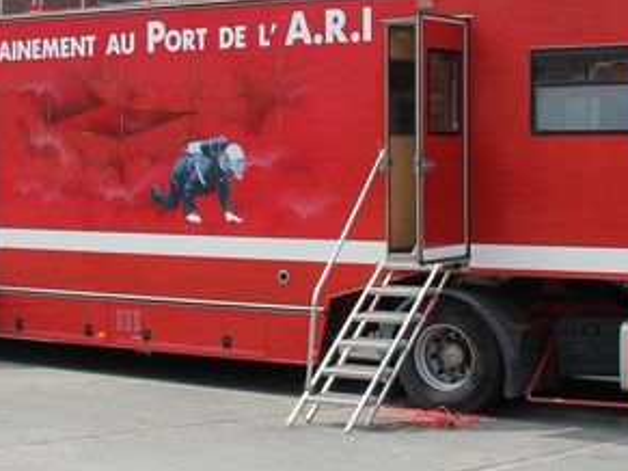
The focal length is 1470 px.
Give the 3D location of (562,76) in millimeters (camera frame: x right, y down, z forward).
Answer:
(1942, -1241, 11340)

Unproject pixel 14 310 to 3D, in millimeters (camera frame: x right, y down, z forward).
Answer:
(-3017, 746, 15059)

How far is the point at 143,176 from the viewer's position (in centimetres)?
1385

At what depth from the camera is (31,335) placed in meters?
14.9

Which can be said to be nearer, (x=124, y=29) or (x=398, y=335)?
(x=398, y=335)

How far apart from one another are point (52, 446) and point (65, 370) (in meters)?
4.84

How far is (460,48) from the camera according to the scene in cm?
1182

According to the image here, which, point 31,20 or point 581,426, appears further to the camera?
point 31,20

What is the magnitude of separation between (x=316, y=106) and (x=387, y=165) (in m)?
0.97

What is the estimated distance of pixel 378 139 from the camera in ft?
39.9

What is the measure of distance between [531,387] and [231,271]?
9.76 ft

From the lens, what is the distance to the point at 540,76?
11467 millimetres

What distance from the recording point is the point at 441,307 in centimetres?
1198

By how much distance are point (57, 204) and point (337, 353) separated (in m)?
3.72

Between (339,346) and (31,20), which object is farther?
(31,20)

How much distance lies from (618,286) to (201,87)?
13.8ft

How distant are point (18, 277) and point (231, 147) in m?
3.14

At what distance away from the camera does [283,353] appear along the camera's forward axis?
12802 mm

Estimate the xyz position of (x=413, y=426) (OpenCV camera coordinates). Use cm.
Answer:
(77, 148, 1138)

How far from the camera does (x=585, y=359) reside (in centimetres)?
1165

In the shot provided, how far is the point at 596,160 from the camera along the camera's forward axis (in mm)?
11150
